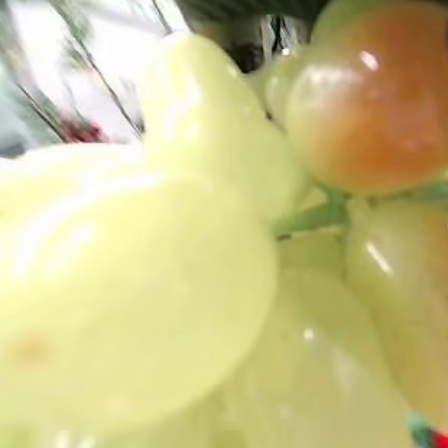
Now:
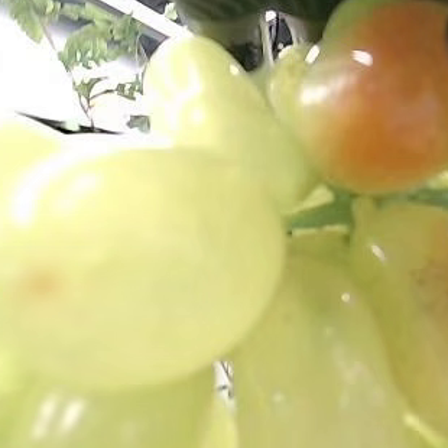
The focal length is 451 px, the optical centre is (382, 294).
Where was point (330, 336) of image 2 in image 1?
moved
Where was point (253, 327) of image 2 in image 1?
moved
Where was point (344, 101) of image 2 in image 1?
moved
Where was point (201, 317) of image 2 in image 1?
moved
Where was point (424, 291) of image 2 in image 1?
moved
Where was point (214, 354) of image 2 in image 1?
moved
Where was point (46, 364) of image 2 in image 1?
moved
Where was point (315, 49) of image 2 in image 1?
moved
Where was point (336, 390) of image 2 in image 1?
moved
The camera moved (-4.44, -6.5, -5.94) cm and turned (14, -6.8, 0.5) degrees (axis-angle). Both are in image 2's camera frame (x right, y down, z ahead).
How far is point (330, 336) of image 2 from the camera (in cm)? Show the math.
Same point in image 1: it moved, so can't triangulate
Estimated depth ≈ 7.6 cm
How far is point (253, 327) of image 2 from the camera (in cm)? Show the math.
Same point in image 1: it moved, so can't triangulate
Estimated depth ≈ 7.7 cm
